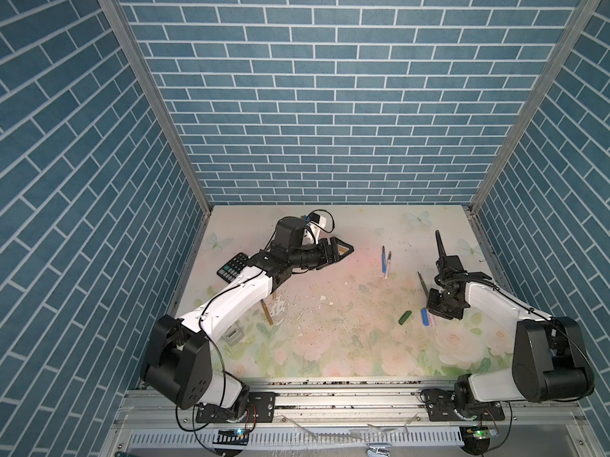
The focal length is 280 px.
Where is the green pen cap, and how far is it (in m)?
(404, 317), 0.913 m
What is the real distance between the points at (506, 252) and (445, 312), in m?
0.454
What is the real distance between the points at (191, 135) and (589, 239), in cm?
124.6
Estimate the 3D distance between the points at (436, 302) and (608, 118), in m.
0.614
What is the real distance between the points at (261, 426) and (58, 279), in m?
0.580
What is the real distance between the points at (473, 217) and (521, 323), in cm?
89.6
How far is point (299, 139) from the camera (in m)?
1.020
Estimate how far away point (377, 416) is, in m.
0.744
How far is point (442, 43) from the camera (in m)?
0.785
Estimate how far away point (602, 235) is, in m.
0.685
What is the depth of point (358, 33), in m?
0.764
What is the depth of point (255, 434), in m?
0.716
